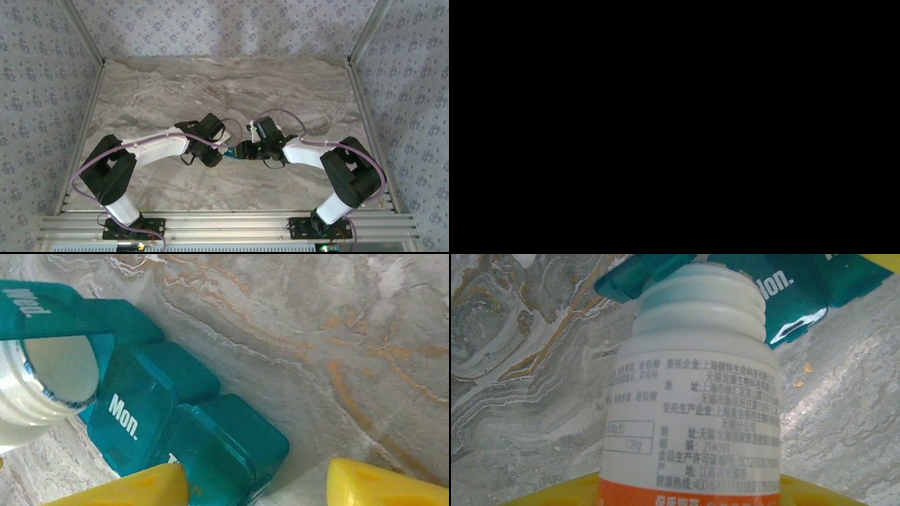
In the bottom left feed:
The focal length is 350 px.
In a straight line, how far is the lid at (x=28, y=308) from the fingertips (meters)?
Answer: roughly 0.078 meters
